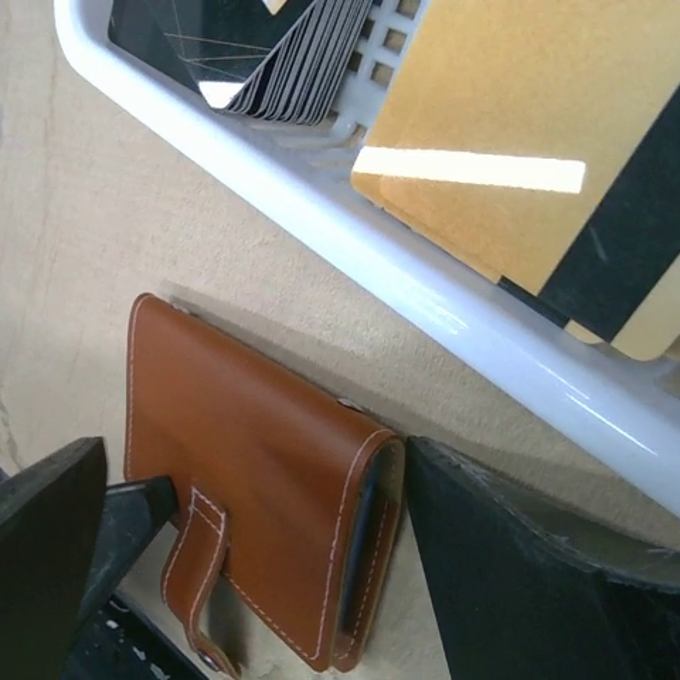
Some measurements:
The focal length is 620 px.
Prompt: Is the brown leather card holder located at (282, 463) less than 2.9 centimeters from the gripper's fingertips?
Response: yes

